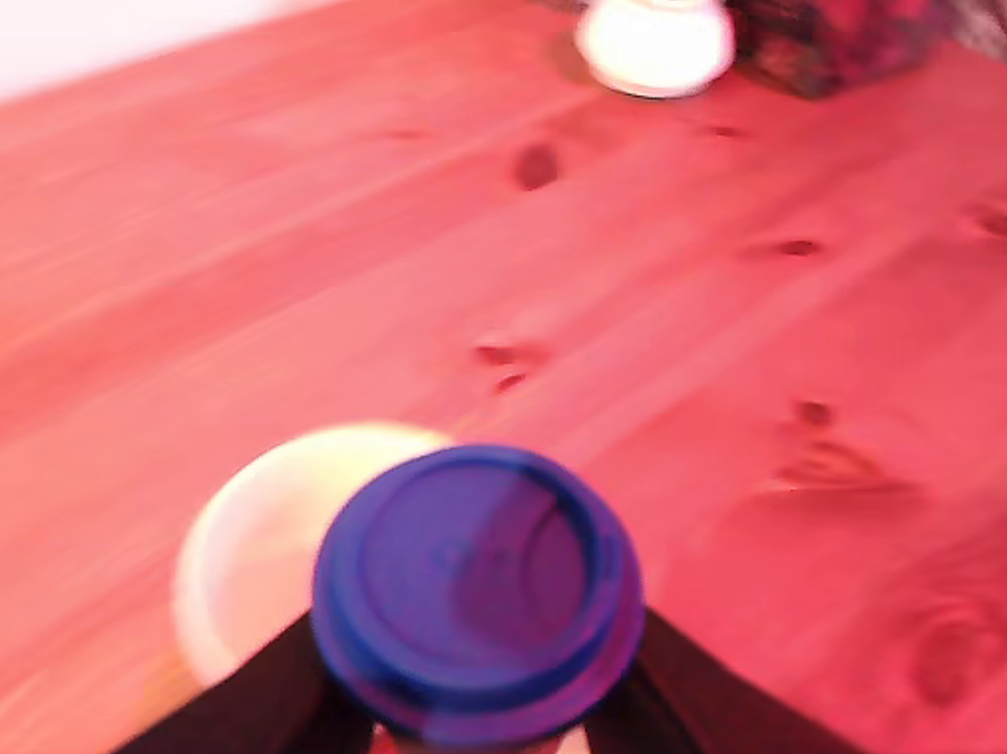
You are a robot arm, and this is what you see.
Prompt: How wide does the blue coffee capsule measure, in centimeters?
Response: 3

